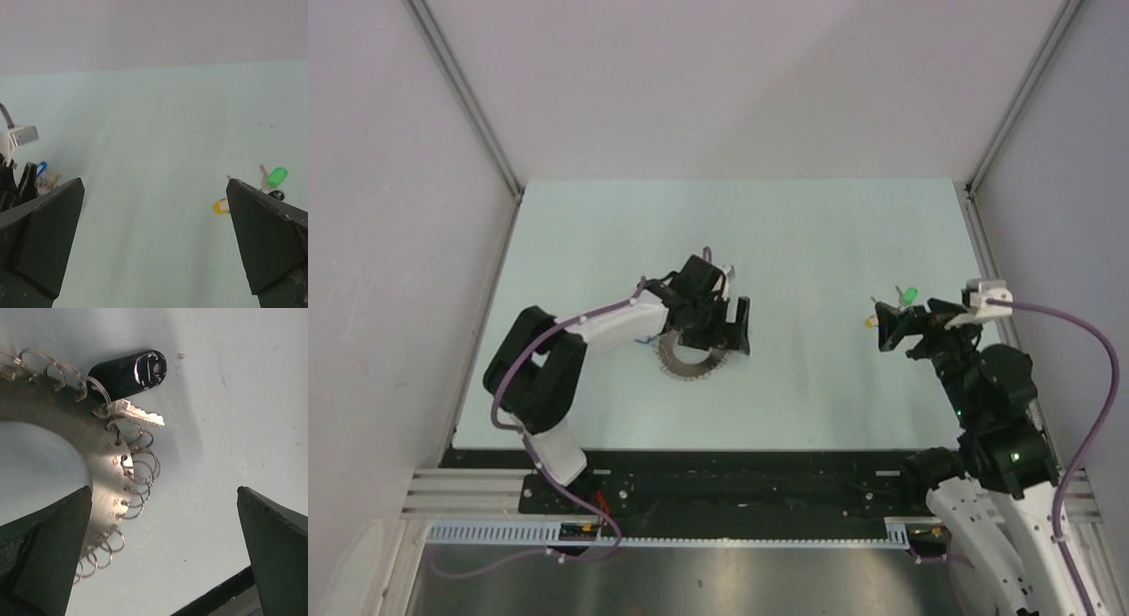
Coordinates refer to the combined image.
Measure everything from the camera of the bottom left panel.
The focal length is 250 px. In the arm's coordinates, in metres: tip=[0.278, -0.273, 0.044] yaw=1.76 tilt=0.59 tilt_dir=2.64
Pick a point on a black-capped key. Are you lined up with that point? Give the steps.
Black-capped key: at (129, 373)
Going straight down, the gripper lands at: (143, 469)
Error right in the picture ~ -0.009 m
Error up in the picture ~ 0.066 m
Picture right, in the arm's axes = (cos(yaw), sin(yaw)) = (cos(1.76), sin(1.76)) = (-0.188, 0.982)
Picture up, in the arm's axes = (-sin(yaw), cos(yaw)) = (-0.982, -0.188)
Move = error right * picture right + error up * picture up = -0.009 * (-0.188, 0.982) + 0.066 * (-0.982, -0.188) = (-0.063, -0.021) m
Target = tip + move = (0.278, -0.273) + (-0.063, -0.021) = (0.215, -0.294) m
Length of the move = sqrt((-0.063)**2 + (-0.021)**2) = 0.066 m
Lined up (within 0.02 m)? 0.066 >= 0.02, so no
